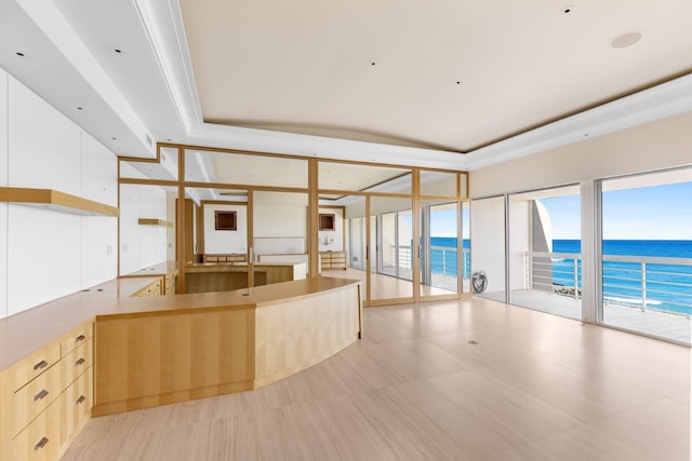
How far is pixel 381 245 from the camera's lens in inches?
375

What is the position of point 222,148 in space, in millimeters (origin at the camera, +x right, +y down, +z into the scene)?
(-2013, -1336, 5152)

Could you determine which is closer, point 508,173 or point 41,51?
point 41,51

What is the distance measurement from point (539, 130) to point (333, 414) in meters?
5.11

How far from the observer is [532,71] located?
356 centimetres

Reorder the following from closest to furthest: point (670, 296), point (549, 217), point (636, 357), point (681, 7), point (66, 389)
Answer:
point (66, 389)
point (681, 7)
point (636, 357)
point (670, 296)
point (549, 217)

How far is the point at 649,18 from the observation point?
268cm

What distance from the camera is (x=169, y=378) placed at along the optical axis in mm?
2498

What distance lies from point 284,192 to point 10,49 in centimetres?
375

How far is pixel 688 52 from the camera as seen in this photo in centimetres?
315

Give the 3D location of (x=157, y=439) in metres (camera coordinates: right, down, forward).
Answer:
(-1.25, 1.39, 2.10)

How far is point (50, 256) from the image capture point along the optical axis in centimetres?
283

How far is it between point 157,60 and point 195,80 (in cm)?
112

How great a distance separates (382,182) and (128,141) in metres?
4.78

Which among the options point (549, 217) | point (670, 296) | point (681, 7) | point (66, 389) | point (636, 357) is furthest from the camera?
point (549, 217)

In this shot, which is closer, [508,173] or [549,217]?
[508,173]

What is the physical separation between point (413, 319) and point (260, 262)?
3065mm

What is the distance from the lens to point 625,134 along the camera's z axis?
4.39 m

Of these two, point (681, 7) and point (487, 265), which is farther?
point (487, 265)

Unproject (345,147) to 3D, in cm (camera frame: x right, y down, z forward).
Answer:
(-1, -144, 549)

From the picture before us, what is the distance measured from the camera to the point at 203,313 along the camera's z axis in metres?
2.58

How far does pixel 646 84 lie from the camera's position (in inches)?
149

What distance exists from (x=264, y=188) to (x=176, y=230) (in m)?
1.54
